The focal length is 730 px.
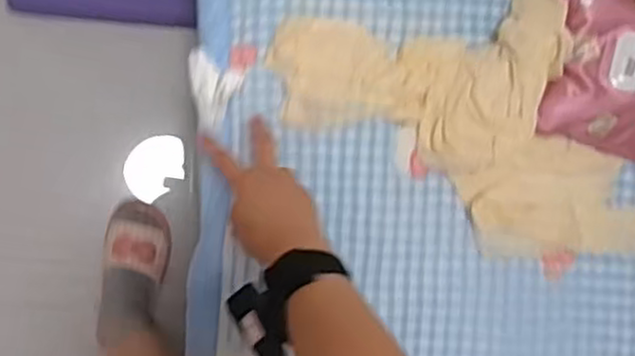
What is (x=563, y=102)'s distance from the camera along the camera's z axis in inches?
30.73

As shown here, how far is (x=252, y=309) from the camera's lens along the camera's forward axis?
55.5 centimetres

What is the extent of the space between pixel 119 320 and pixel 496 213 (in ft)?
1.979

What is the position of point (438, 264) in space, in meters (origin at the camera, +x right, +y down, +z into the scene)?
(0.126, 0.092, 0.795)

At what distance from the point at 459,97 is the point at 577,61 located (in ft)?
0.423

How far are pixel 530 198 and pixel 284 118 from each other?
27.3cm

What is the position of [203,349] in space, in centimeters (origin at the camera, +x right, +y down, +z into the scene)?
(-12.3, 18.4, 76.8)

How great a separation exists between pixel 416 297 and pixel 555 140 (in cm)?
21.9

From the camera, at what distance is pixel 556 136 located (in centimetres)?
79.2

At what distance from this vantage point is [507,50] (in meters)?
0.771

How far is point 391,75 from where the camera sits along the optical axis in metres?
0.762

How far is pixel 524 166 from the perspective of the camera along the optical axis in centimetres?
79.1

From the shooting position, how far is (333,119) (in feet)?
2.594

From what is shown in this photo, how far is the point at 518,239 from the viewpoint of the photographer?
805 millimetres

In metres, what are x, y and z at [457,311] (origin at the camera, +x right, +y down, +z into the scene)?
(0.146, 0.142, 0.797)

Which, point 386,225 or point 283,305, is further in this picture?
point 386,225

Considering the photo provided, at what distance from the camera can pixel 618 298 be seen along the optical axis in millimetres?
831

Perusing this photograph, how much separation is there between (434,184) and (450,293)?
118mm

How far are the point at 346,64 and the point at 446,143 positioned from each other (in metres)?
0.132

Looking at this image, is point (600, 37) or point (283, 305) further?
point (600, 37)
